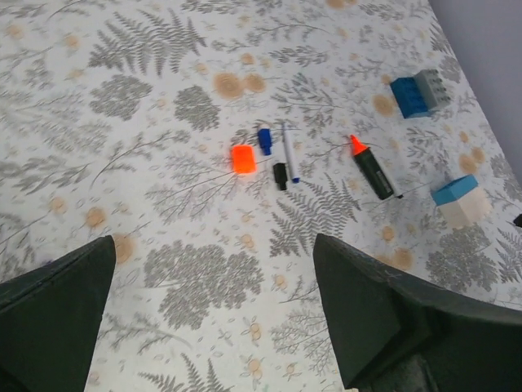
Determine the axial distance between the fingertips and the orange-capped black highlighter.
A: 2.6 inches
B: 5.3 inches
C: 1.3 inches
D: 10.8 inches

D

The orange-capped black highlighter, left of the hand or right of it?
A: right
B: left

A

